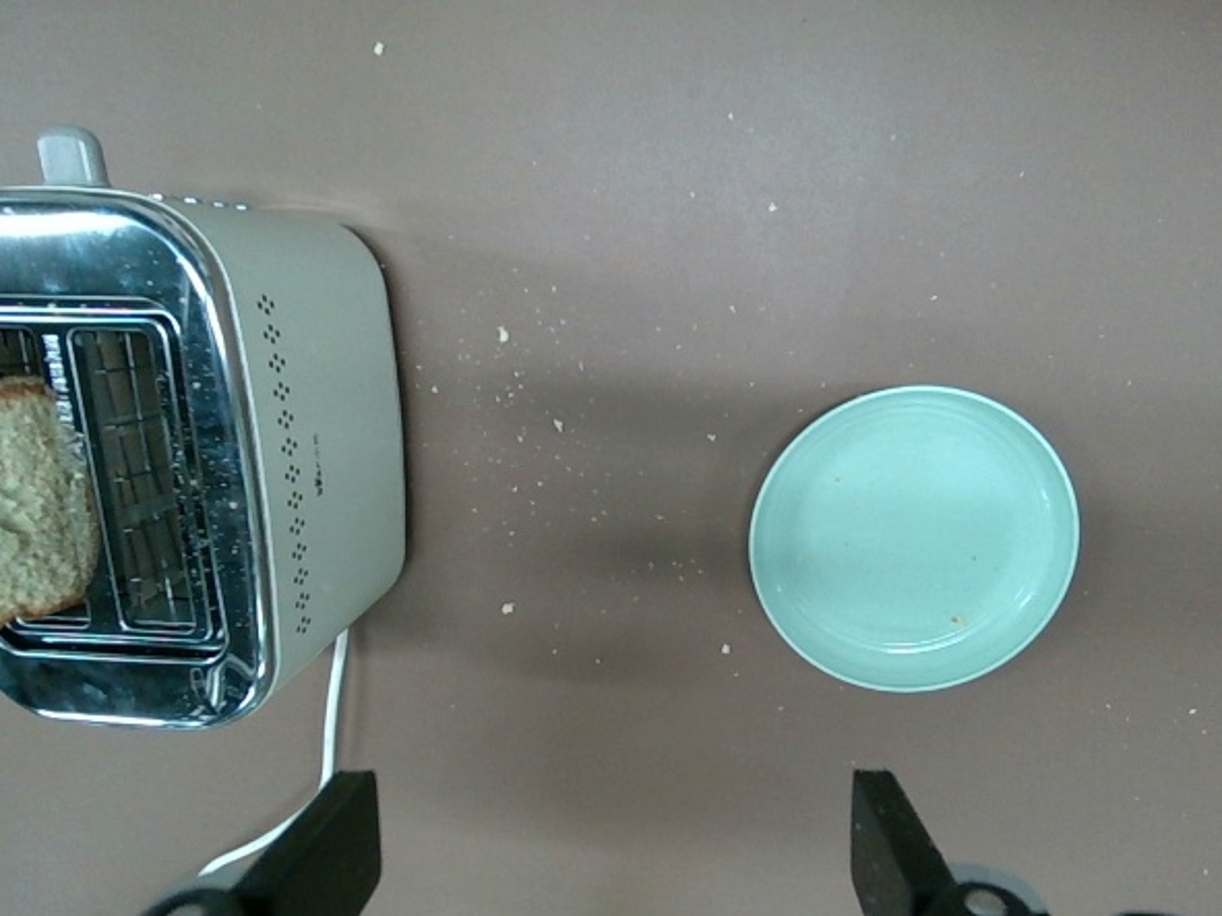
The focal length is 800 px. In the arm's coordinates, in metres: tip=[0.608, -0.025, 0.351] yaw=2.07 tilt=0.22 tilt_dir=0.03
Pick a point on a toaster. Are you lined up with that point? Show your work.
Toaster: pixel (311, 478)
Spot straight below the gripper: (709, 421)
Gap right in the image ≈ -0.191 m
Gap up in the image ≈ -0.001 m
Image right, in the arm's axes = (cos(yaw), sin(yaw)) = (cos(2.07), sin(2.07)) = (-0.479, 0.878)
Image up, in the arm's axes = (-sin(yaw), cos(yaw)) = (-0.878, -0.479)
Move = gap right * image right + gap up * image up = -0.191 * (-0.479, 0.878) + (-0.001) * (-0.878, -0.479) = (0.092, -0.167) m
Goal = tip + move = (0.608, -0.025) + (0.092, -0.167) = (0.700, -0.192) m
Distance to move = sqrt(0.092^2 + (-0.167)^2) = 0.191 m
Lined up (within 0.02 m)? 0.191 >= 0.02, so no
